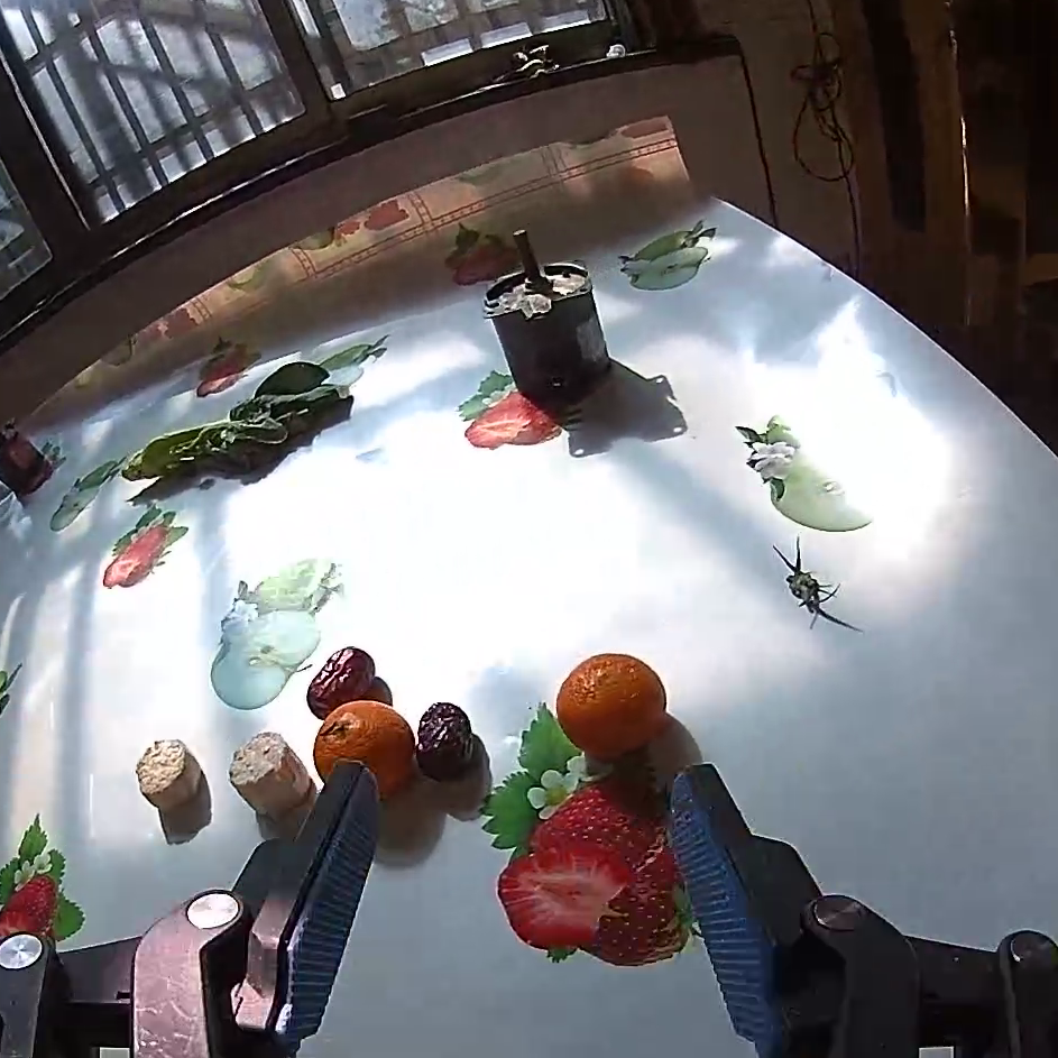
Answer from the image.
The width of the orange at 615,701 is 33 millimetres.
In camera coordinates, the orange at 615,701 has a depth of 200 millimetres.
